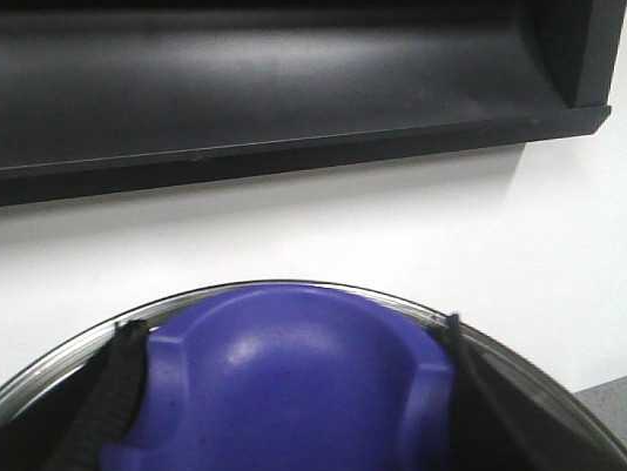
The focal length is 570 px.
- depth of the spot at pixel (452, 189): 19.5 in
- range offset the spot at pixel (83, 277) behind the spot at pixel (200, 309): 11.5 in
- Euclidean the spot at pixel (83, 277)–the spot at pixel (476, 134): 11.4 in
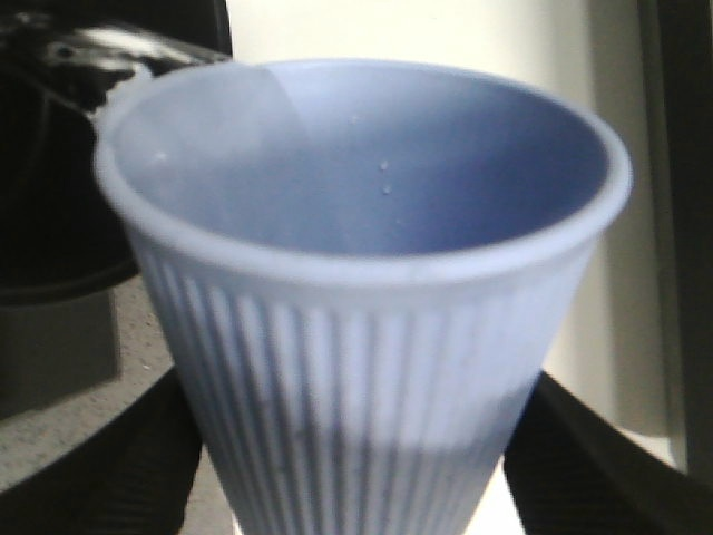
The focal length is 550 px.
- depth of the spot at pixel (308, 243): 5.2 in
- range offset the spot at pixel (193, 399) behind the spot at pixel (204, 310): 0.9 in
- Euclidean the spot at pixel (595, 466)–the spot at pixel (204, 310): 2.3 in
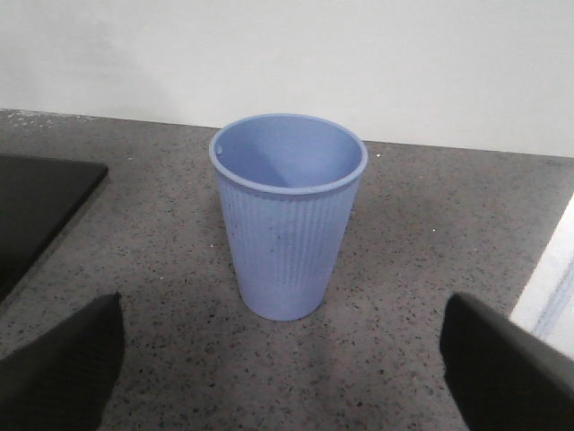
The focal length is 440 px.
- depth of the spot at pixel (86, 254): 12.3 in
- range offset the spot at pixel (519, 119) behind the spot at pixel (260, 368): 7.6 in
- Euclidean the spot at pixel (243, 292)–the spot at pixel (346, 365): 2.9 in
